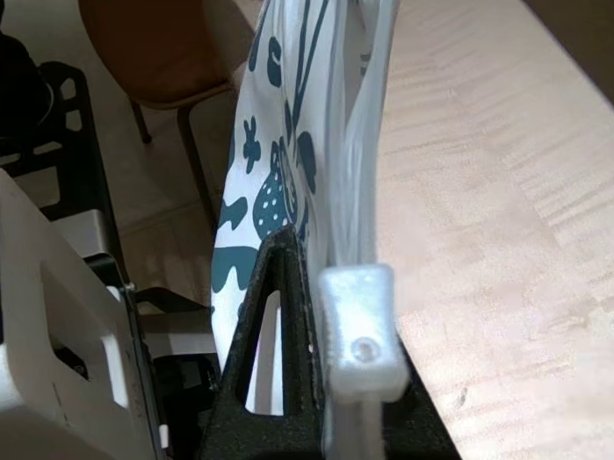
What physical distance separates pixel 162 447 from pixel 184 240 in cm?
90.4

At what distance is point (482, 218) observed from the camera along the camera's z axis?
1.154 ft

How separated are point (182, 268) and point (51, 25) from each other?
944 millimetres

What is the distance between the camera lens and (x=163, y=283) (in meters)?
1.28

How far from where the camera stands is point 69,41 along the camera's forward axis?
1624 millimetres

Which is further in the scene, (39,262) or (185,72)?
(185,72)

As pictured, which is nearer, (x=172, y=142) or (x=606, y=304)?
(x=606, y=304)

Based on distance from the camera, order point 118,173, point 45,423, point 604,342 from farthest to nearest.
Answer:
point 118,173
point 604,342
point 45,423

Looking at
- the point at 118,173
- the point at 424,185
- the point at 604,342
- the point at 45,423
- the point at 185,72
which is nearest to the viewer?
the point at 45,423

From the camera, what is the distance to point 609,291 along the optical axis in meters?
0.32

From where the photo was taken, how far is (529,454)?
11.23 inches

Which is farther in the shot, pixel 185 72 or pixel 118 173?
pixel 118 173

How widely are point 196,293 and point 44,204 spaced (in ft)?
2.34

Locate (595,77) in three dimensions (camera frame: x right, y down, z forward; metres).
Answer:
(0.189, -0.101, 0.395)

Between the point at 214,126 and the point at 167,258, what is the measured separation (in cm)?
38.6

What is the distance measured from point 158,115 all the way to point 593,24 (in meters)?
1.28

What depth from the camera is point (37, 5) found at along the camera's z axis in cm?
173.5

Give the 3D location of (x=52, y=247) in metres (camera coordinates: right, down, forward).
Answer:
(-0.167, 0.011, 0.351)

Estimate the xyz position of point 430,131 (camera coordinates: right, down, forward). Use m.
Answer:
(0.080, -0.066, 0.386)

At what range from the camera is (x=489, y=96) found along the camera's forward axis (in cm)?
39.6

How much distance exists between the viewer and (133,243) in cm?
134.9

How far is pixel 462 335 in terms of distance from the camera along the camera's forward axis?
0.32 meters

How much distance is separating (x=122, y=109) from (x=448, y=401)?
1.47 meters
